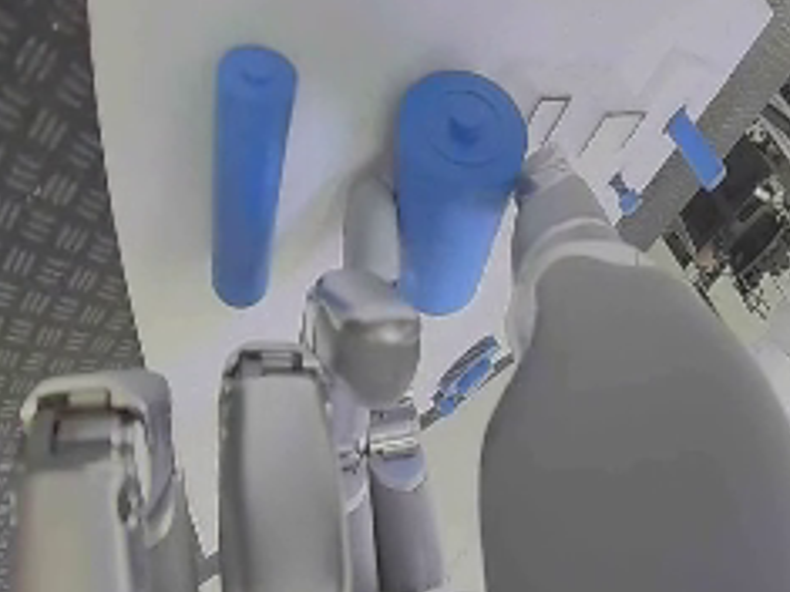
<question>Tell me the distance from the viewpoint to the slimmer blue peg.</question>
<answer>Maybe 2.9 inches.</answer>
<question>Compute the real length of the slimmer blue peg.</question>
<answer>About 1.9 inches, I think.</answer>
